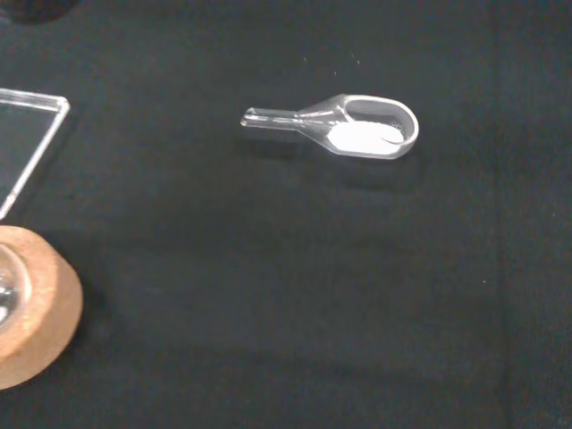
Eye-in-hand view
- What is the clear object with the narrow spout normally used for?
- Weighing and pouring powders
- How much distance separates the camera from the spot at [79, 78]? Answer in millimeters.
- Roughly 390 mm
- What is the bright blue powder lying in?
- The powder is white, not blue; it's in a clear funnel
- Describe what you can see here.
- A clear weighing funnel holding white powder lies on a dark surface, with part of a tan ring holding something glassy and the corner of a clear-edged object at the left.
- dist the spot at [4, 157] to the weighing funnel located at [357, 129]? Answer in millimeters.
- Roughly 227 mm
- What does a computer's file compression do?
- Makes files take up less space
